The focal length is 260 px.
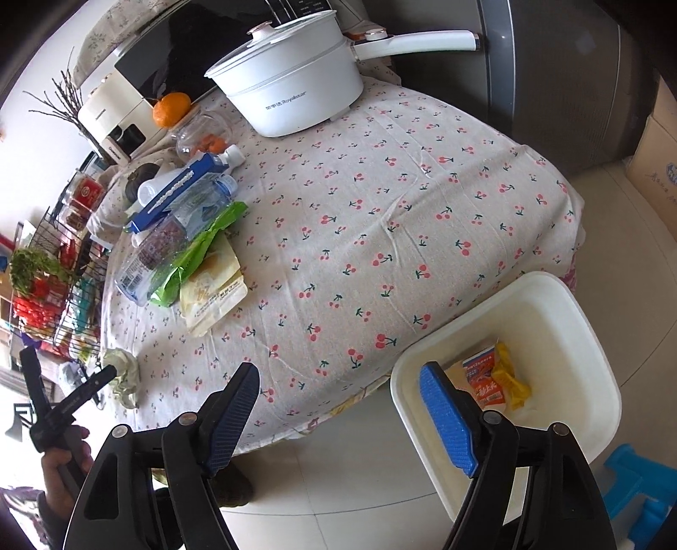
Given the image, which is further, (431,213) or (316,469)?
(316,469)

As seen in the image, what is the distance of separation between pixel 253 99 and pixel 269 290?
290 millimetres

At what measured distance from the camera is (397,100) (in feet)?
1.037

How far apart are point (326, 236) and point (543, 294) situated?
0.252 meters

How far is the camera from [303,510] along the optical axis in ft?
1.426

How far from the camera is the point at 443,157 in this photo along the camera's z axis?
250mm

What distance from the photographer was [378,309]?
216mm

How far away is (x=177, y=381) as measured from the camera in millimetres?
266

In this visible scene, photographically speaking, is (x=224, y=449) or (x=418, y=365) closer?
(x=224, y=449)

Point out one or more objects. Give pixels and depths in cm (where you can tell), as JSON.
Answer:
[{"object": "white bin", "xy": [550, 322], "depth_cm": 24.2}, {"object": "blue stool", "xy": [640, 472]}, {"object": "glass jar", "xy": [203, 136]}, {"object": "yellow wrapper", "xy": [510, 381], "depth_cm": 35.6}, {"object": "red-white packet", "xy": [485, 379], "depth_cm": 41.0}, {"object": "white pot", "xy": [296, 91], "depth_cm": 27.9}]

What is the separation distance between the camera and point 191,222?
0.345 metres

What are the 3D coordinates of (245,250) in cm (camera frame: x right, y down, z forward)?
(-11.8, -5.8, 30.5)

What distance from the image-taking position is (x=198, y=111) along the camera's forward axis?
1.173 ft

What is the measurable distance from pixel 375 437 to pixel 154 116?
77.3cm

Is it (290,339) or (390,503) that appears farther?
(390,503)

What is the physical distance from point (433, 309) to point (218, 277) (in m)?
0.231

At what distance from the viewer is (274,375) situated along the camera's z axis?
226 millimetres

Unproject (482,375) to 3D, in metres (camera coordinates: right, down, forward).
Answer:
(0.260, 0.141, 0.411)
